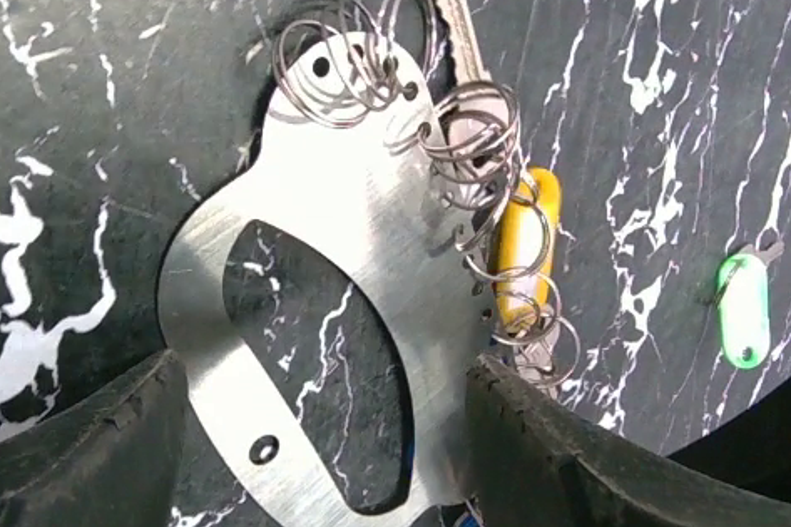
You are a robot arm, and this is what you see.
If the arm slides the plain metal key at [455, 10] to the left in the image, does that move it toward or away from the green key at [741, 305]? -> away from
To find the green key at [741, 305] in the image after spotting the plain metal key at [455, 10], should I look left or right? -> right
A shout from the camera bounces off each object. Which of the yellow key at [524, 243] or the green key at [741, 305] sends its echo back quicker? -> the yellow key
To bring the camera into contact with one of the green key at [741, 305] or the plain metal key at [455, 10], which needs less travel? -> the plain metal key
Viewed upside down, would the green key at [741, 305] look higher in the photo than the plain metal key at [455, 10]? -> yes
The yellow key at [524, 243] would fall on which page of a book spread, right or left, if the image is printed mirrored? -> left
